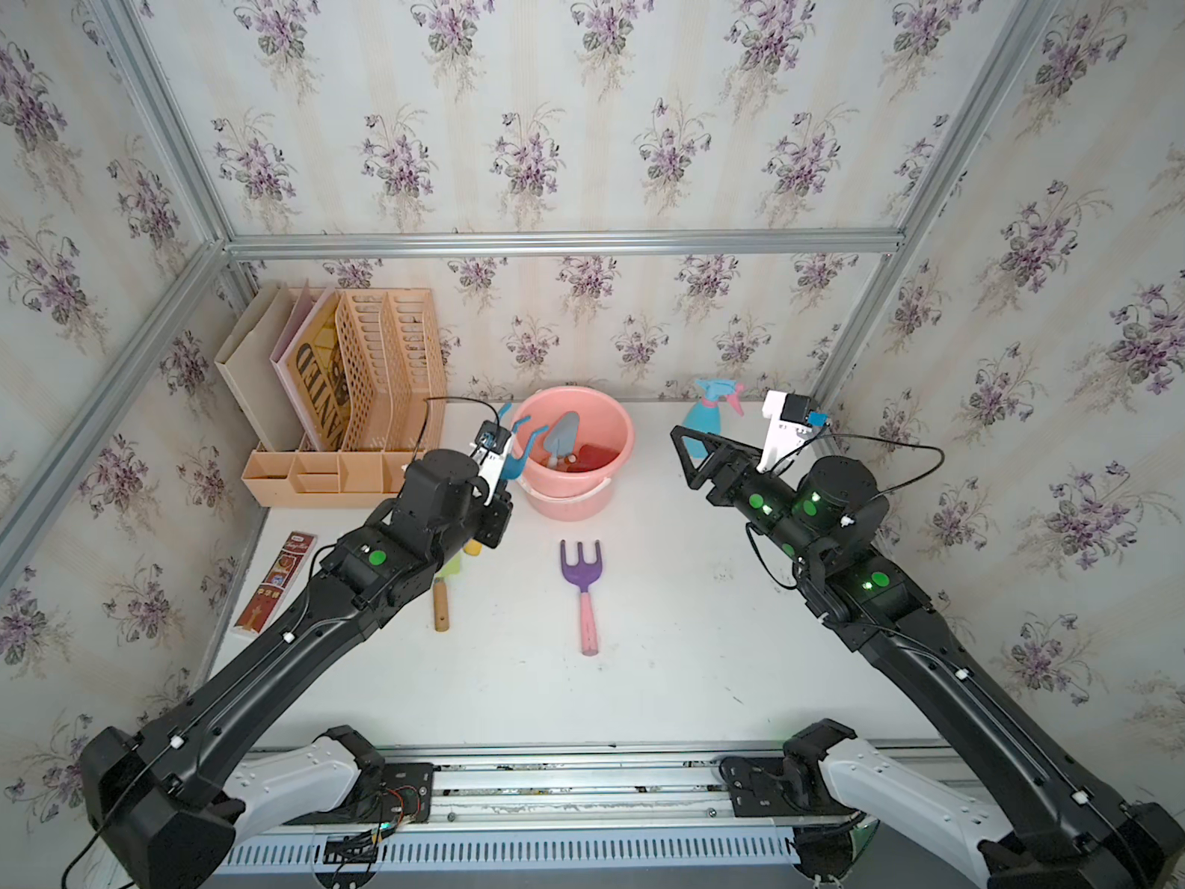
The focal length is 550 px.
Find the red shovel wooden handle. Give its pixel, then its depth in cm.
(589, 457), 99.6 cm
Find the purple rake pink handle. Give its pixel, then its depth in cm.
(584, 572), 95.4 cm
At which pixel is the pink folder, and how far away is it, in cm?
(305, 310), 95.0 cm
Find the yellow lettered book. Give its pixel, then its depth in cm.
(318, 369), 97.1 cm
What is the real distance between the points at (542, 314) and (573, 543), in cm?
46.9
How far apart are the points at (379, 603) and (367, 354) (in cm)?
78.4
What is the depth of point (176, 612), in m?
0.856
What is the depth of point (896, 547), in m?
1.038
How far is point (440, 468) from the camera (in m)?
0.528
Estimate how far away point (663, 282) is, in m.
1.070
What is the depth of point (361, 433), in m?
1.139
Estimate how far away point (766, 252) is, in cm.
101.7
